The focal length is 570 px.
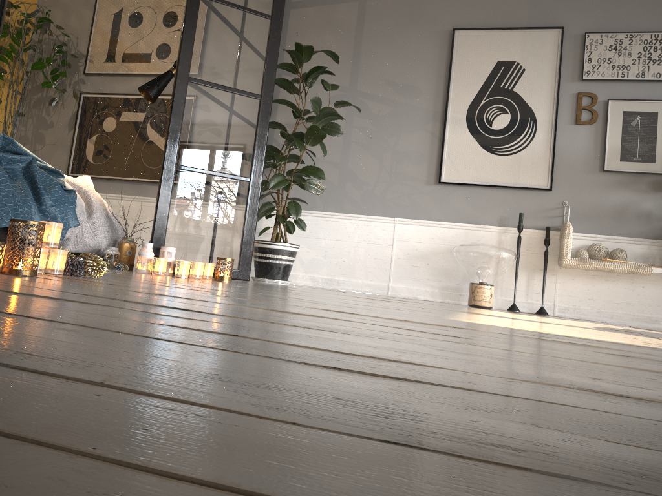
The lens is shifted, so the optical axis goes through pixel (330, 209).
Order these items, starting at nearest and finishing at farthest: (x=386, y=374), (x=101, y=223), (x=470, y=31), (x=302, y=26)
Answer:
(x=386, y=374)
(x=101, y=223)
(x=470, y=31)
(x=302, y=26)

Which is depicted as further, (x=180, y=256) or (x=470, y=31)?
(x=470, y=31)

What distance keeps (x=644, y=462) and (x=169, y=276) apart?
10.0ft

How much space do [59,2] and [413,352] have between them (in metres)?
5.89

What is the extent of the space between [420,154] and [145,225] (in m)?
2.47

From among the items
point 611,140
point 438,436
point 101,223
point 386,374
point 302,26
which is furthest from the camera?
point 302,26

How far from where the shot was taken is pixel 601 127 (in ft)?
13.4

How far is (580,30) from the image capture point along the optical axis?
13.9ft

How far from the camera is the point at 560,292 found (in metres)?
4.02

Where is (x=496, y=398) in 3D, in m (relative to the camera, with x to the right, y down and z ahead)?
(0.21, 0.24, 0.72)

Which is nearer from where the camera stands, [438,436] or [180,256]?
[438,436]

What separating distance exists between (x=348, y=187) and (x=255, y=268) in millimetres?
1018

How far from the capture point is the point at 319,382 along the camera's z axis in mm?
695

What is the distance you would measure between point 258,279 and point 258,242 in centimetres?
26

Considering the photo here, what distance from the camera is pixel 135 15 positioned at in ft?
17.6

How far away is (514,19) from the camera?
438 cm

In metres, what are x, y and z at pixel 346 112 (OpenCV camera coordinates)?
(0.13, -0.78, 4.66)

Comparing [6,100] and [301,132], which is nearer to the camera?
[301,132]

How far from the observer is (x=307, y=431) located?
48 cm

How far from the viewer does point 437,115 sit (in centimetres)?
444

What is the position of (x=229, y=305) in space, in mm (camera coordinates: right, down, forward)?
(-299, 286, 1689)

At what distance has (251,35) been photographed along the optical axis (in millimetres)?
3760

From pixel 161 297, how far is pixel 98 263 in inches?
25.0
